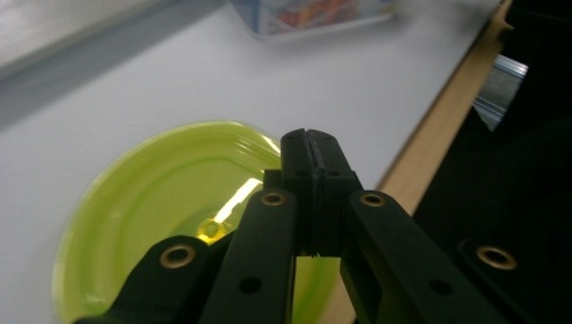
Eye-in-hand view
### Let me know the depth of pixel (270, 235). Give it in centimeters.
It's roughly 6.6 centimeters from the lens.

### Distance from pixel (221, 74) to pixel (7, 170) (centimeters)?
~16.2 centimeters

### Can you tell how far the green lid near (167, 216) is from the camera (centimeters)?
Close to 17.4 centimeters.

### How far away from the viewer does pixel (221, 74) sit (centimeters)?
25.5 centimeters or so.

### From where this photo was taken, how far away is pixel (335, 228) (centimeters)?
I'd say 8.7 centimeters.

